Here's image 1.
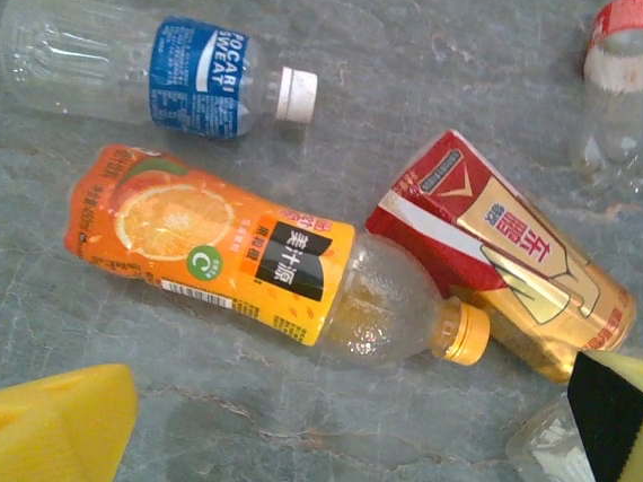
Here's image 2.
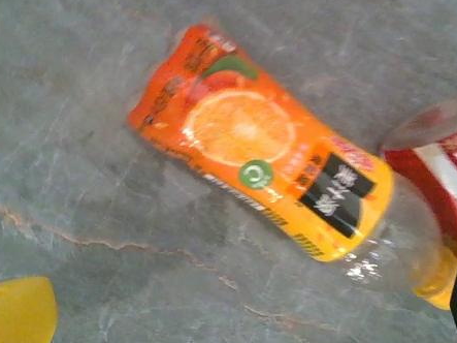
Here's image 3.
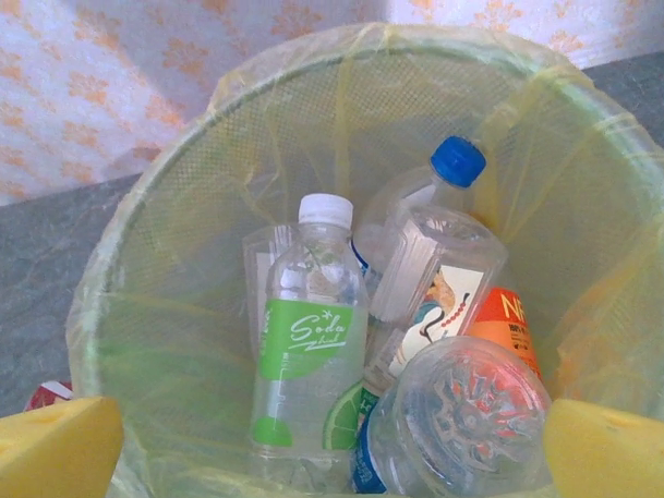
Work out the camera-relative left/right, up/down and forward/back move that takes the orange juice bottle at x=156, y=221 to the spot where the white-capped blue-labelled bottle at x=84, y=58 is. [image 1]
5.1 centimeters to the left; 8.3 centimeters up; 3.1 centimeters forward

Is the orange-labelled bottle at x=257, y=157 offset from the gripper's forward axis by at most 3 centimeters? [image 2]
yes

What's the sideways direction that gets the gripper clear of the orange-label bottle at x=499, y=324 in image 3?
left

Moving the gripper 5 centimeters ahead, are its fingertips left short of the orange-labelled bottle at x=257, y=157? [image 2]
yes

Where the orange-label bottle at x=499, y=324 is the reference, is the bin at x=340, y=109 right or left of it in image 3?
left

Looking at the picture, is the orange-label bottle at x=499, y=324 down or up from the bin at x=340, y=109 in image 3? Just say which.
down

